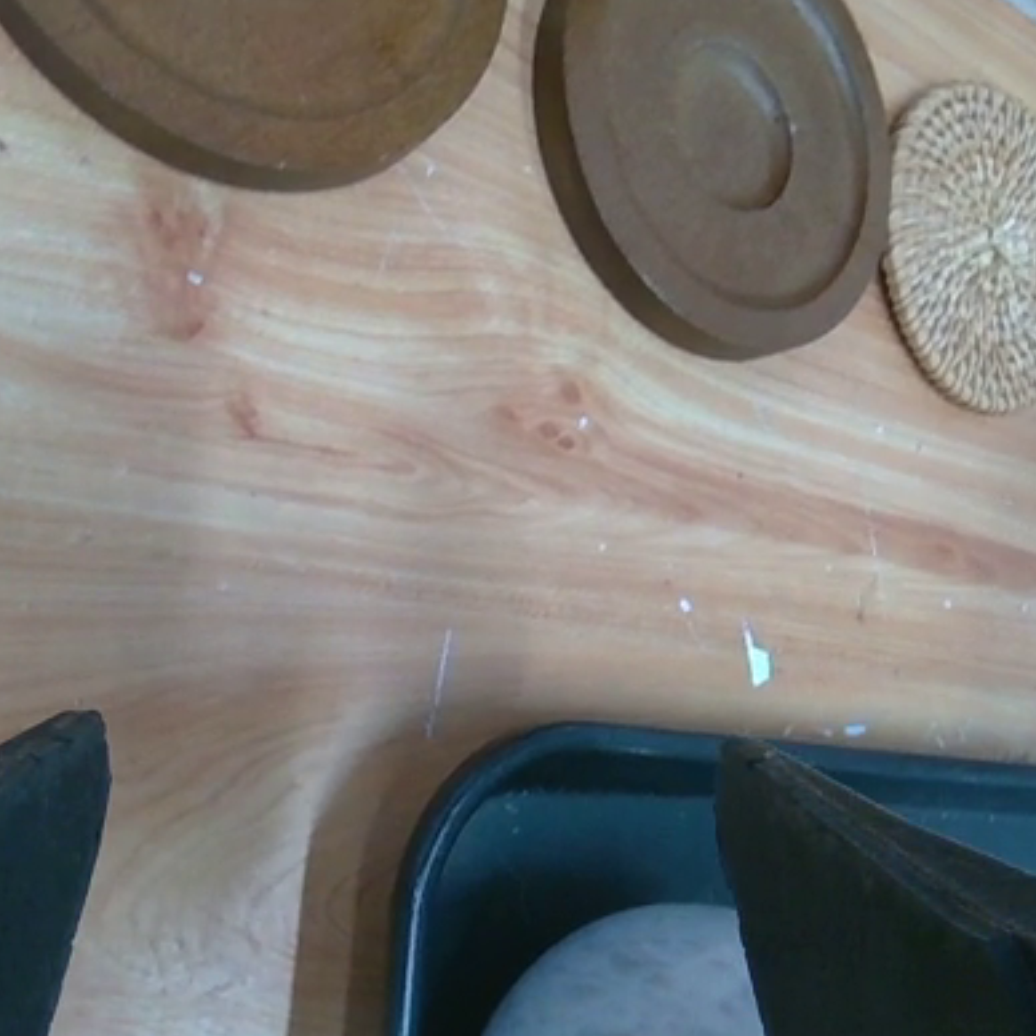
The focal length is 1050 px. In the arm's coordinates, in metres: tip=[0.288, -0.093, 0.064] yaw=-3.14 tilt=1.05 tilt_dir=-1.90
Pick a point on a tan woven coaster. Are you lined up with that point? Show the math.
Tan woven coaster: at (986, 252)
Where the gripper would land if it went straight down: (266, 739)
Error right in the picture ≈ 0.213 m
Error up in the picture ≈ 0.144 m
Picture right, in the arm's axes = (cos(yaw), sin(yaw)) = (cos(-3.14), sin(-3.14)) = (-1.000, -0.002)
Picture up, in the arm's axes = (-sin(yaw), cos(yaw)) = (0.002, -1.000)
Move = error right * picture right + error up * picture up = 0.213 * (-1.000, -0.002) + 0.144 * (0.002, -1.000) = (-0.213, -0.144) m
Target = tip + move = (0.288, -0.093) + (-0.213, -0.144) = (0.075, -0.237) m
Length of the move = sqrt((-0.213)^2 + (-0.144)^2) = 0.257 m
Lined up (within 0.02 m)? 0.257 >= 0.02, so no
